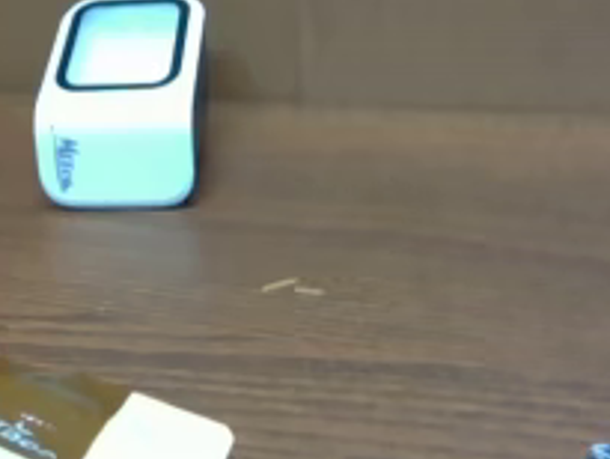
From where the camera is, is pixel column 150, row 245 the more distant one compared to pixel column 572, row 382? Return a boolean.

true

From where the camera is, is pixel column 504, row 287 the more distant one compared to pixel column 257, row 96? Return a boolean.

false

Has pixel column 93, row 272 got more than 100 centimeters of space between it and the camera? Return a boolean.

false

distance from camera to pixel column 209, row 263?

48.3 centimeters

how far apart pixel column 150, row 245 and pixel column 93, row 272

3.6 centimeters

How much distance separates the camera from pixel column 126, row 49?

54.3 centimeters

Kindly provide the distance between pixel column 572, row 382 and pixel column 209, row 263.

17.1 centimeters

